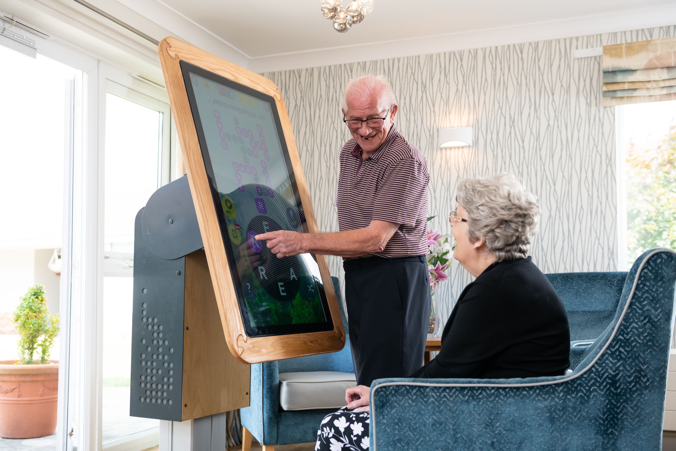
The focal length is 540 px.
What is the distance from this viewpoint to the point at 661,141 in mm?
3355

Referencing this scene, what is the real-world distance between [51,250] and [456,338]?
3.55 m

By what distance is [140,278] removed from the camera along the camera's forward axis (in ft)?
4.88

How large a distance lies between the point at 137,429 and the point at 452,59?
3060mm

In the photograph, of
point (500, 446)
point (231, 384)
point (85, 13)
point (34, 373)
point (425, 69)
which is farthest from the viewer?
point (425, 69)

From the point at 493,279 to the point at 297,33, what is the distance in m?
2.81

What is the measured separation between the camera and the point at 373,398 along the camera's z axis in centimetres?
108

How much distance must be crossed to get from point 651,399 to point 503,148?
2.66 m

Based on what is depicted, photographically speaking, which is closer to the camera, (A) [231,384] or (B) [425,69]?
(A) [231,384]

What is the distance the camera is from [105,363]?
116 inches

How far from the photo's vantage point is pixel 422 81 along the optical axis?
3.71 meters

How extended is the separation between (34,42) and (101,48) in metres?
0.37

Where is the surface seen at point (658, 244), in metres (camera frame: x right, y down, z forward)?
(1.99, 0.12, 3.34)

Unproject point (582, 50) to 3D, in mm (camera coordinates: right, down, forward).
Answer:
(1533, -1098, 3379)

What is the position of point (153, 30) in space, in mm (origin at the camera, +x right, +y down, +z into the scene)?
(-1040, -1102, 3043)

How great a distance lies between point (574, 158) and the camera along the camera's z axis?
3400 mm

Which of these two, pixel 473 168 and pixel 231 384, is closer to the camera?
pixel 231 384

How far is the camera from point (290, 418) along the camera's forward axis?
103 inches

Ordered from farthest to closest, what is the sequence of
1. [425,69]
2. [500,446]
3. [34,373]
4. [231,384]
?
[425,69] → [34,373] → [231,384] → [500,446]

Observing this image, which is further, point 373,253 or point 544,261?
point 544,261

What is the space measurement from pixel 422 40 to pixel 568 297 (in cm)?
192

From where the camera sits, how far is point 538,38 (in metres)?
3.45

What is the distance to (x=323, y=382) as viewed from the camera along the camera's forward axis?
2656 mm
